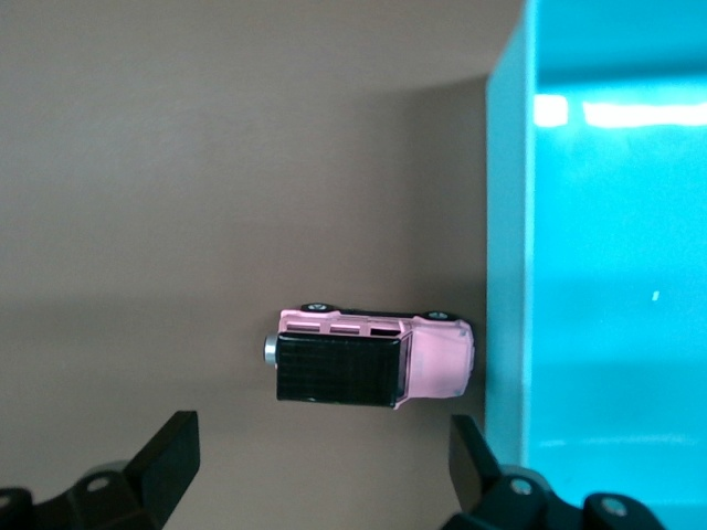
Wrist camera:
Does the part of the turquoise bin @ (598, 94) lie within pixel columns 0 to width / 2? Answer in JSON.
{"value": "no"}
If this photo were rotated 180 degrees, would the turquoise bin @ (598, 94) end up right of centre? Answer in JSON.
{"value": "no"}
